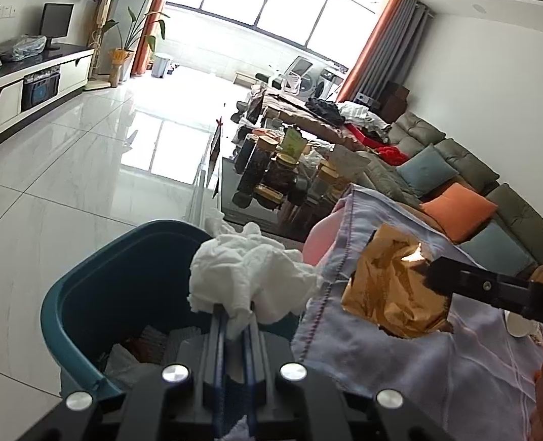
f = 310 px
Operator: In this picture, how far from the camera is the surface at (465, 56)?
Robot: 234.4 cm
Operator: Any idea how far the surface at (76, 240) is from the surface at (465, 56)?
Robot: 345.7 cm
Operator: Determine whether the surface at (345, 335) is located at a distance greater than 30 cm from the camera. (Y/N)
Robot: N
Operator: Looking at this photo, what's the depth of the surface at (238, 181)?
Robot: 107.0 cm
